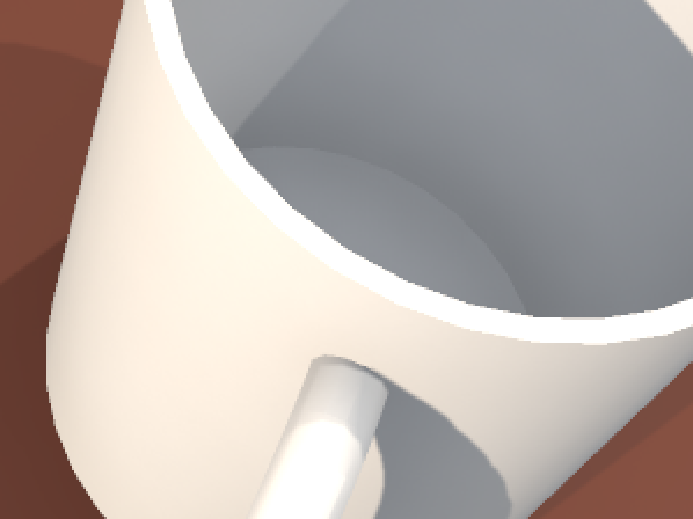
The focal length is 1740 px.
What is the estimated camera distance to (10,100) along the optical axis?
31.4cm

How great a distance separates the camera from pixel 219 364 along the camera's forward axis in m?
0.218

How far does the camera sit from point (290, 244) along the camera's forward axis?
0.188 meters

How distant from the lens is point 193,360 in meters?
0.222

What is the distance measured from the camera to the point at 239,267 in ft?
0.651

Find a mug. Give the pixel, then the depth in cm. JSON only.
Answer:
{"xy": [457, 117], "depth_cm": 30.2}

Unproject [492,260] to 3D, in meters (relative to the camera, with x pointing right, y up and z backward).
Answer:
(0.027, 0.000, -0.319)

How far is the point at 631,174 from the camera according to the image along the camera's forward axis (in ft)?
0.899

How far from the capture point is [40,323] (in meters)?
0.296

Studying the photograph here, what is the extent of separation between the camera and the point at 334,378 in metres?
0.198
